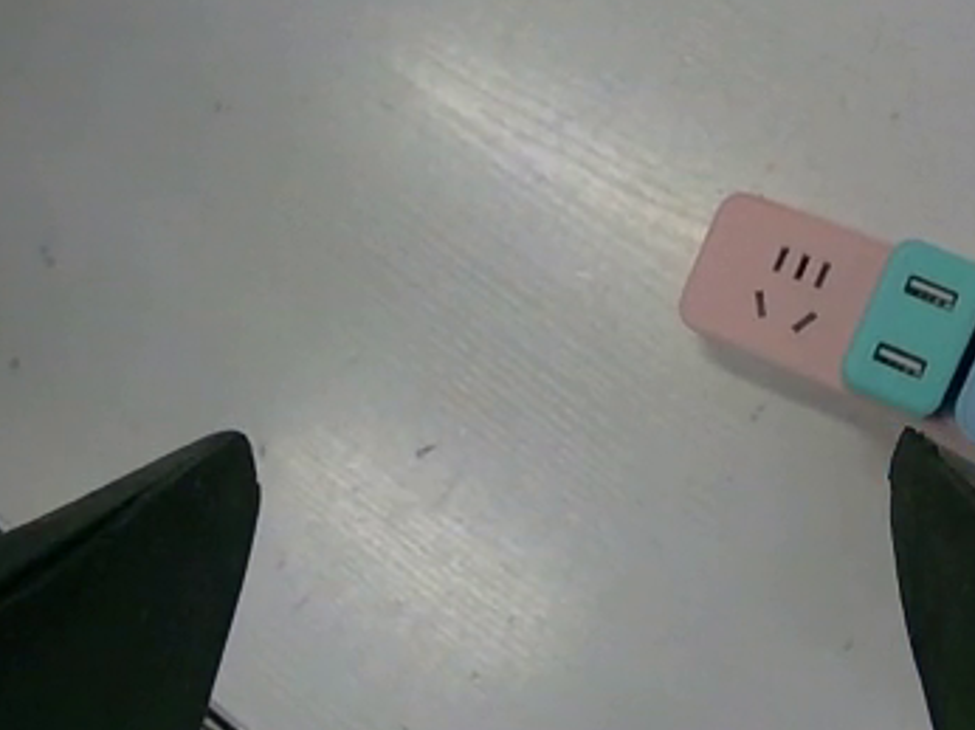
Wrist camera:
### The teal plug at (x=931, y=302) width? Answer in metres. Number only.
0.025

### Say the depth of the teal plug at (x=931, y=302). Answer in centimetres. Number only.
26.9

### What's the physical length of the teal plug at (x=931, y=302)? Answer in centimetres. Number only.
3.9

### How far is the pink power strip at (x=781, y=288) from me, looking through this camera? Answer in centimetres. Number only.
32.2

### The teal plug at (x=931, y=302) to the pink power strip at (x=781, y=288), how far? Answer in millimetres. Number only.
60

